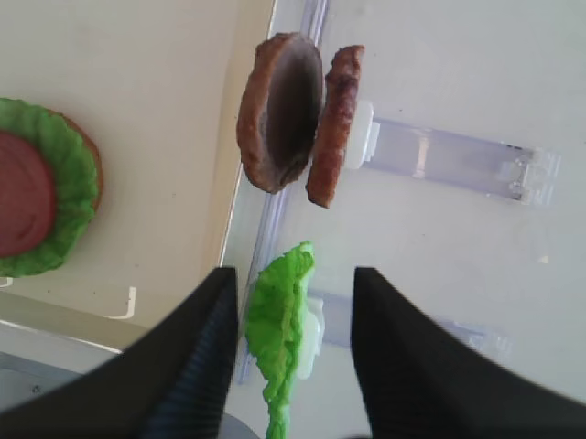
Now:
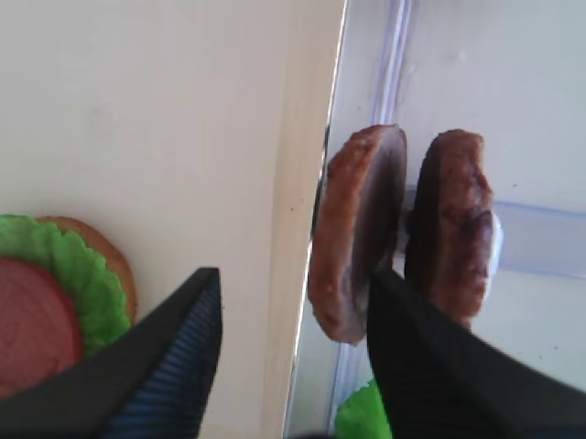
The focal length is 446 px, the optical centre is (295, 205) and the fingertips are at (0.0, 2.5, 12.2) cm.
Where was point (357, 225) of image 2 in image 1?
[272, 86]
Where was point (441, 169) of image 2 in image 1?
[333, 60]
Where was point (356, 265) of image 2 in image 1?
[272, 123]
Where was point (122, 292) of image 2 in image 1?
[94, 166]
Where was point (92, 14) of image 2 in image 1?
out of view
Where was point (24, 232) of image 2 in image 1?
[16, 113]
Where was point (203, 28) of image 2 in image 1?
out of view
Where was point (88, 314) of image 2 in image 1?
[63, 184]
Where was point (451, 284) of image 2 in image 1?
[330, 125]
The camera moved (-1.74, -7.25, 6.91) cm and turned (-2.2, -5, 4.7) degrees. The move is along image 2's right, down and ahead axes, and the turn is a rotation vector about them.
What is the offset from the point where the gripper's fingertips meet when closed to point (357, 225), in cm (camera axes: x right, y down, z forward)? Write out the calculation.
Match in image 1: (272, 86)
Lens distortion: small
Without the rotation = (272, 86) rotated by (2.2, 5, -4.7) degrees = (300, 68)
Shift in y = 68 − 225 = -157 px
Pixels from centre = 68 − 205 = -137 px
Depth = (focal length × move down − pixels from centre × move ahead) ÷ shift = (446 × (-7.25) − (-137) × 6.91) ÷ (-157) = (-3233.5 − (-946.67)) ÷ (-157) = -2286.83 ÷ (-157) = 14.6 cm
Right of the camera = (x − centre x) × depth ÷ focal length = (357 − 295) × 14.6 ÷ 446 = 2.0 cm
Down from the camera = (y − centre y) × depth ÷ focal length = (225 − 205) × 14.6 ÷ 446 = 0.7 cm
From the fingertips = (right, down, depth) − fingertips = (2.0, 0.7, 14.6) − (0.0, 2.5, 12.2) = (2.0, -1.8, 2.4) cm
Between the fingers? no
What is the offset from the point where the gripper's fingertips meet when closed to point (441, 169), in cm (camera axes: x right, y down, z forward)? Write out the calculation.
Match in image 1: (333, 60)
Lens distortion: small
Without the rotation = (333, 60) rotated by (2.2, 5, -4.7) degrees = (360, 35)
Shift in y = 35 − 169 = -134 px
Pixels from centre = 35 − 205 = -170 px
Depth = (focal length × move down − pixels from centre × move ahead) ÷ shift = (446 × (-7.25) − (-170) × 6.91) ÷ (-134) = (-3233.5 − (-1174.7)) ÷ (-134) = -2058.8 ÷ (-134) = 15.4 cm
Right of the camera = (x − centre x) × depth ÷ focal length = (441 − 295) × 15.4 ÷ 446 = 5.0 cm
Down from the camera = (y − centre y) × depth ÷ focal length = (169 − 205) × 15.4 ÷ 446 = -1.2 cm
From the fingertips = (right, down, depth) − fingertips = (5.0, -1.2, 15.4) − (0.0, 2.5, 12.2) = (5.0, -3.7, 3.2) cm
Between the fingers? no
